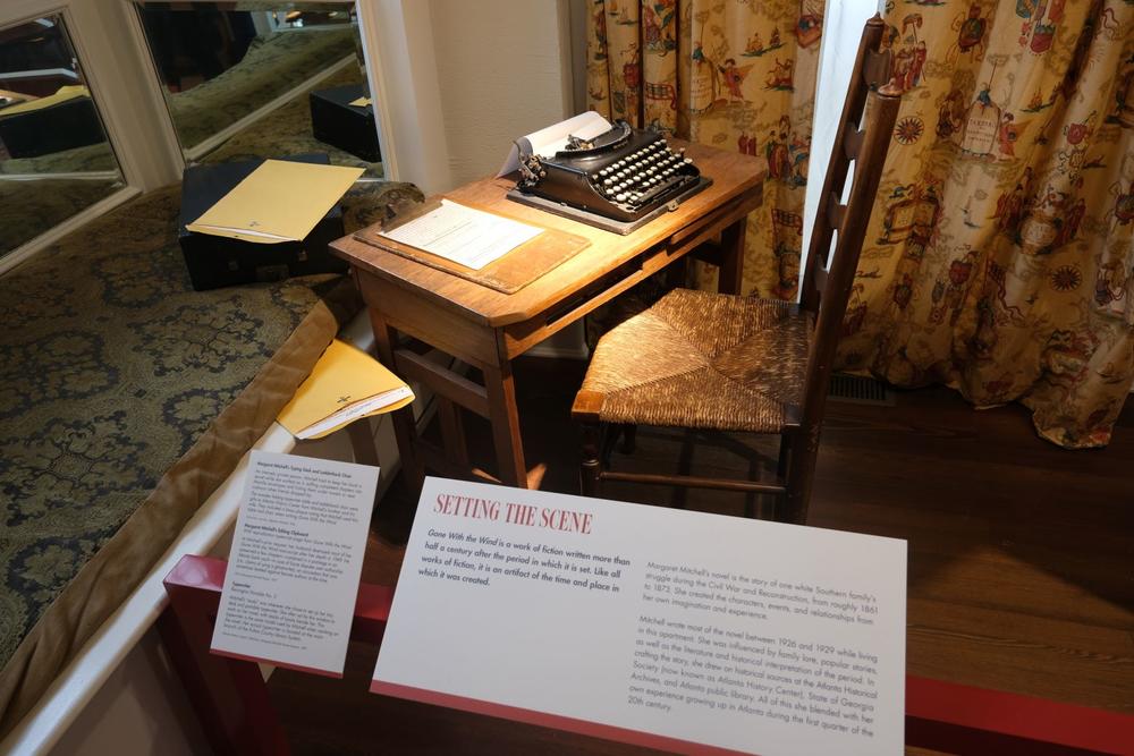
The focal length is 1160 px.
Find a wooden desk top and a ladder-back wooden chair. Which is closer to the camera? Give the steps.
Wooden desk top: at (576, 269), depth ≈ 171.8 cm
Ladder-back wooden chair: at (752, 331), depth ≈ 191.2 cm
Comparison: 171.8 < 191.2
Closer to the camera: wooden desk top
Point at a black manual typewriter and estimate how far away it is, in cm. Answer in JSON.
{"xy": [610, 178], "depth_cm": 186.3}
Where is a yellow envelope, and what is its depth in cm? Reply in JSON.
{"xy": [278, 203], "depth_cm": 194.1}
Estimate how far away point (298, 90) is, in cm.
230.4
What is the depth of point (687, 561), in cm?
115.3
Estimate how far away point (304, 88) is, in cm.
229.4
